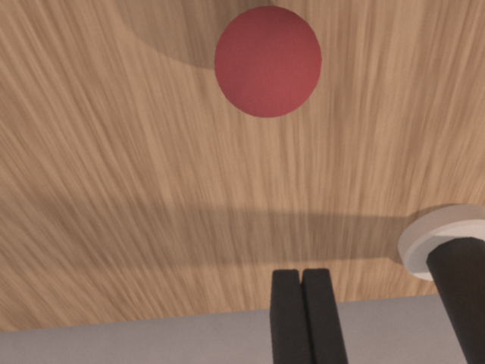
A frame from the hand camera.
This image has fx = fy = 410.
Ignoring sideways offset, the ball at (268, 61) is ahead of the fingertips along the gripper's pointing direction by 11 cm.
